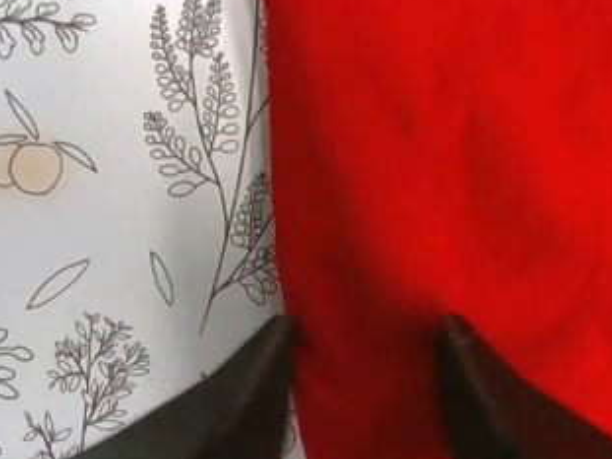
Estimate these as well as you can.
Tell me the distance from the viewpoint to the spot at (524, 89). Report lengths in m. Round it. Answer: It's roughly 0.14 meters from the lens.
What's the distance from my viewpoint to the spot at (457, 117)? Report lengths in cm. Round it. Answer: It's about 14 centimeters away.
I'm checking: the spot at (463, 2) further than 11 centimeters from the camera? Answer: Yep.
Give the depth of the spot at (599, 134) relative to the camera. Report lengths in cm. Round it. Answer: Looks like 14 centimeters.
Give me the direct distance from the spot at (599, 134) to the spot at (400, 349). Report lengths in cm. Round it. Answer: They're about 6 centimeters apart.
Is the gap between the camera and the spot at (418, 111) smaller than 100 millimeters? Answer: Nope.
